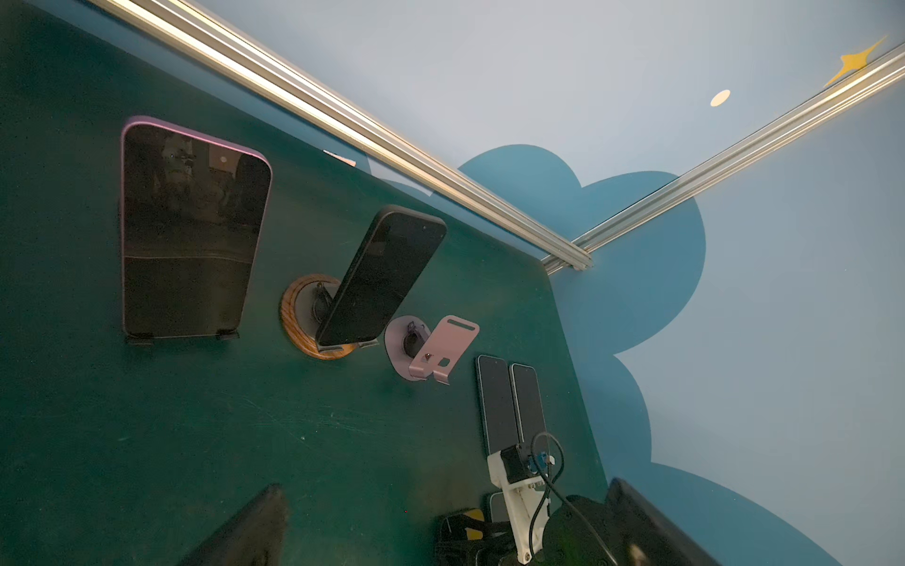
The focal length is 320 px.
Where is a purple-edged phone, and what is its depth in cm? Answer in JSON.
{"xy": [196, 181], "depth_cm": 18.5}
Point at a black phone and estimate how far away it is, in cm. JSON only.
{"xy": [403, 237], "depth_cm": 24.5}
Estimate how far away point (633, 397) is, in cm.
67.9
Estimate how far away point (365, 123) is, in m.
0.383
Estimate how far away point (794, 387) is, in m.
0.520
